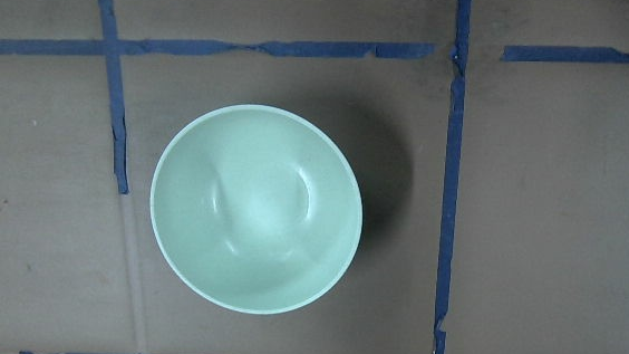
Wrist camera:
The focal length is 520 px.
Q1. How about the green bowl, does it exceed 100 millimetres across?
A1. yes

Q2. camera to the green bowl distance pls
Give it in millimetres.
A2. 379 millimetres

